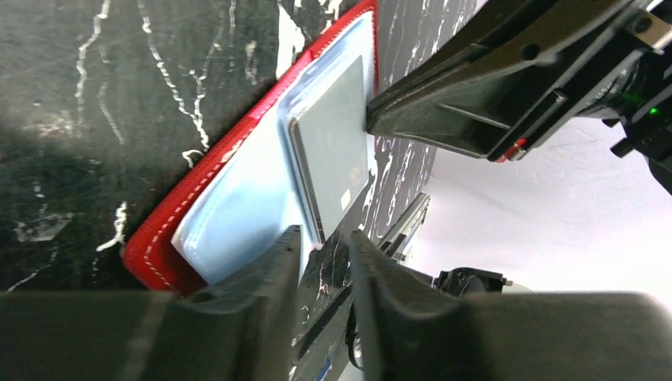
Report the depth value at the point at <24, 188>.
6.4 centimetres

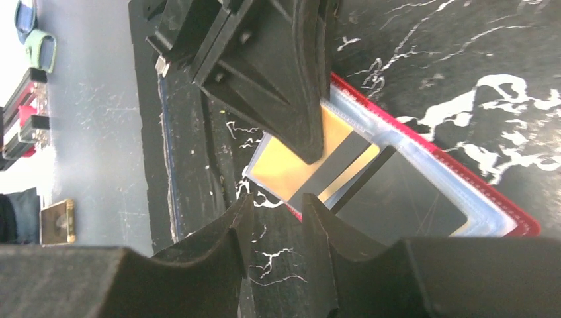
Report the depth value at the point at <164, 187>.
33.6 centimetres

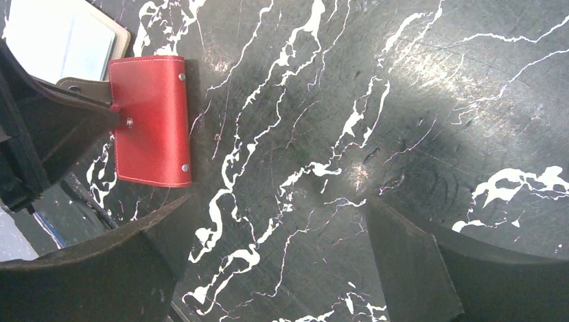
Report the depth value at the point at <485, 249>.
7.3 centimetres

